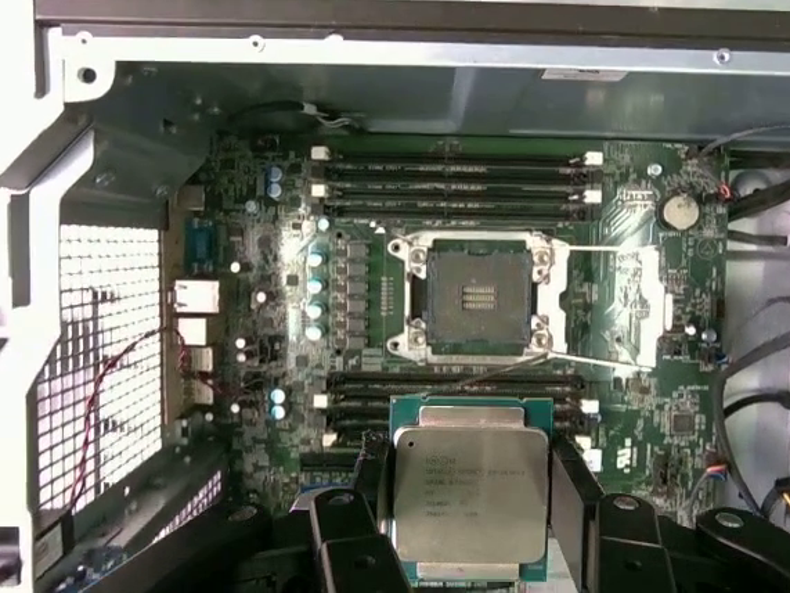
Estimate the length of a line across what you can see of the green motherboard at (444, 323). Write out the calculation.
Physical span ≈ 28.7 cm
Opposite edges: (225, 322), (720, 326)
Apparent span = √((720 - 225)² + (326 - 322)²) = 495 px
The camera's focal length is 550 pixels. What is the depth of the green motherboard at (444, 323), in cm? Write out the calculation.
Distance from the camera = focal length × physical span / apparent span = 550 × 28.7 / 495 = 31.9 cm
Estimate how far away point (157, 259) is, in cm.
27.4
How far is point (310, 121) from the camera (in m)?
0.288
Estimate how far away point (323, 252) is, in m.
0.313
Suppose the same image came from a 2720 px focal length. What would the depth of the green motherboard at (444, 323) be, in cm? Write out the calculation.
Distance from the camera = focal length × physical span / apparent span = 2720 × 28.7 / 495 = 157.7 cm
